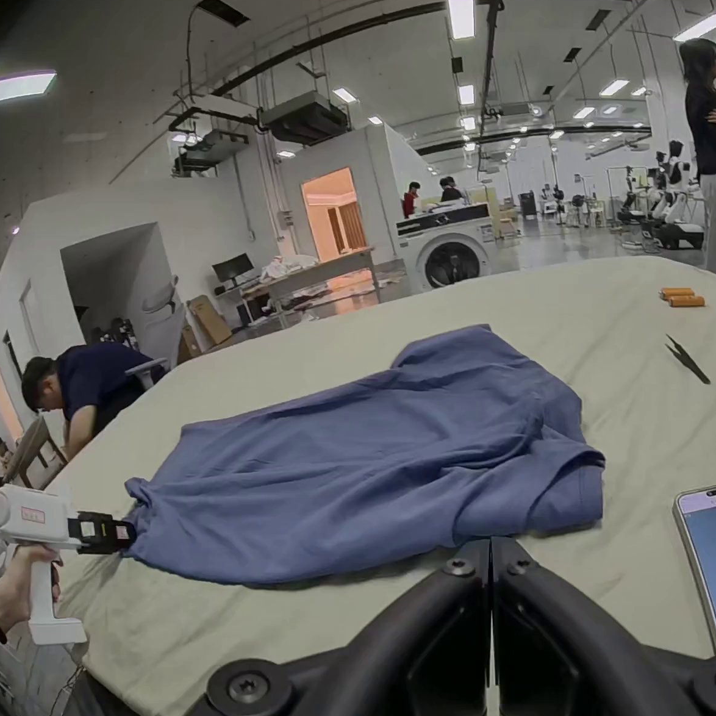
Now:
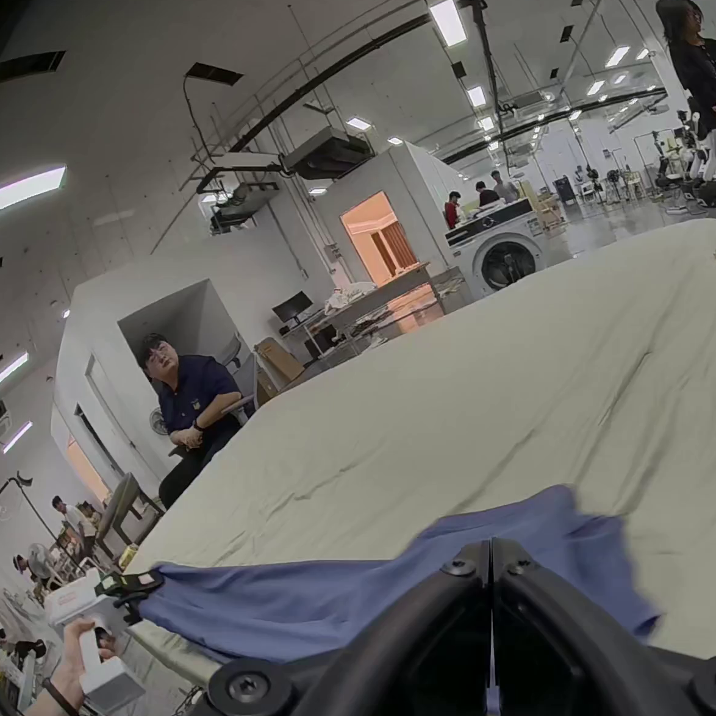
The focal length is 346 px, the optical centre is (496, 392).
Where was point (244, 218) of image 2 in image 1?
[207, 165]
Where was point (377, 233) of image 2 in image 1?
[333, 209]
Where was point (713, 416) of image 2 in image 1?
[628, 464]
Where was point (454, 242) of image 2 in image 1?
[403, 232]
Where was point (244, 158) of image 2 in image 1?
[223, 104]
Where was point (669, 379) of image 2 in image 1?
[587, 414]
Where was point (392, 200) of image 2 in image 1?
[356, 178]
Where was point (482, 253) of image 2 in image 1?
[429, 249]
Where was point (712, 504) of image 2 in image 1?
[611, 563]
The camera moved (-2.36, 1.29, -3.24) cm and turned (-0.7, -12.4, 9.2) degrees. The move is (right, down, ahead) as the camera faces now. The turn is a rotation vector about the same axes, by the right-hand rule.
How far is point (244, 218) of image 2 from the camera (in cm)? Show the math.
Same point in image 1: (207, 165)
Lens distortion: too large to triangulate
Depth ≈ 510.0 cm
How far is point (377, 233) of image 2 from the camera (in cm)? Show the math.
Same point in image 1: (333, 209)
Lens distortion: too large to triangulate
Depth ≈ 663.9 cm
